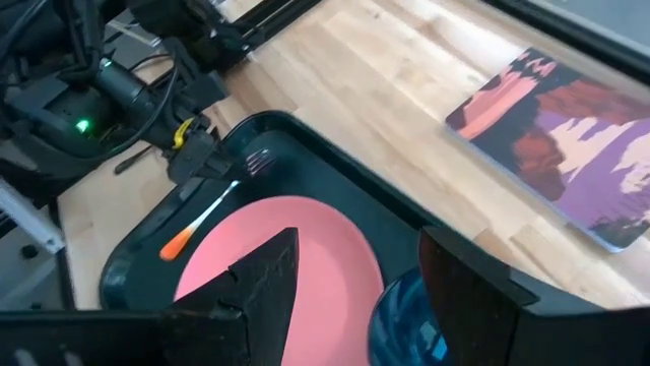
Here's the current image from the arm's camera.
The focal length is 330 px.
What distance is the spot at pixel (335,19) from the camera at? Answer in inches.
21.8 inches.
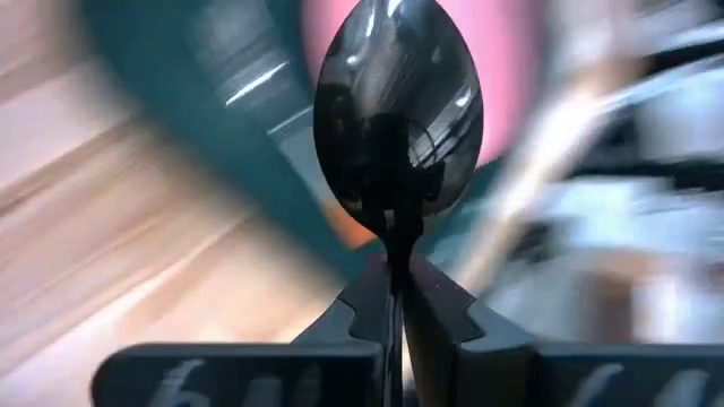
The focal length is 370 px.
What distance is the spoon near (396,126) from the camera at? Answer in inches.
3.5 inches.
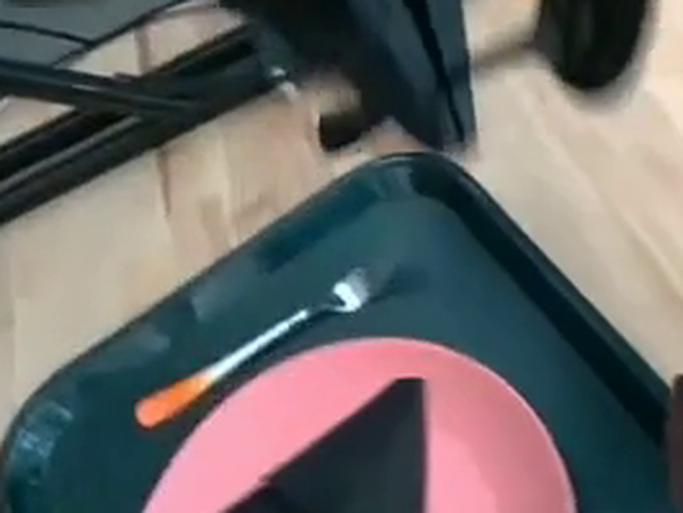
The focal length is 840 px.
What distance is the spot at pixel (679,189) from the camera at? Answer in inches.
19.4 inches.
